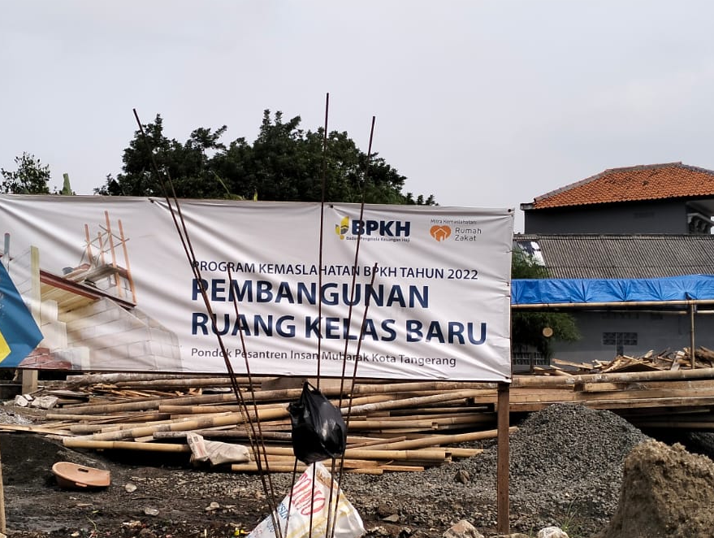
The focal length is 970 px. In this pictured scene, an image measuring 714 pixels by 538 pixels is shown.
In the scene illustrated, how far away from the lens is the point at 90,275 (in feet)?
24.3

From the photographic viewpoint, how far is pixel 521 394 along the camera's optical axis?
534 inches

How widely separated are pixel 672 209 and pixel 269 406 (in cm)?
3018

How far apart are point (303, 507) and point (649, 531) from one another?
2704mm

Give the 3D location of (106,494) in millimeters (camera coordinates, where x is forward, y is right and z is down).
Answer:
(10173, -2702, 2434)

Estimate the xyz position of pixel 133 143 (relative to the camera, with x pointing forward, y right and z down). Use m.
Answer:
(36.78, -8.54, -4.79)

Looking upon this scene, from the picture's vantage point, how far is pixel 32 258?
7.39 meters

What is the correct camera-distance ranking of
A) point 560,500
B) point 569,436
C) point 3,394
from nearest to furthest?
point 560,500, point 569,436, point 3,394

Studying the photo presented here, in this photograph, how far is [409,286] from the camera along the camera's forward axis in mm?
7557

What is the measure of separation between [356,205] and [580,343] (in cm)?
2001

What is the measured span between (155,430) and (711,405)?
7644mm

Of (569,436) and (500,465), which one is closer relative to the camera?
(500,465)

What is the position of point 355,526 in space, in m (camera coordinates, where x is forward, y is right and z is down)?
(6.01, -0.01, 1.62)

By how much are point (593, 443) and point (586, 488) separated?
5.01 feet

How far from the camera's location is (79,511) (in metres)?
9.01

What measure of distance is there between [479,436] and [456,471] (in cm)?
152

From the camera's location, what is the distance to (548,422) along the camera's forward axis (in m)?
12.5

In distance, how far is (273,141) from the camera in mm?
35278

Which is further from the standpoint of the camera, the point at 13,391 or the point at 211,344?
the point at 13,391

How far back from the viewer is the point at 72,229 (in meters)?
7.41

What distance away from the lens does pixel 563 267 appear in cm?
3307

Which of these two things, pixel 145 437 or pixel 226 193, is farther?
pixel 226 193

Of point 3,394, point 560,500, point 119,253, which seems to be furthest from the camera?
point 3,394
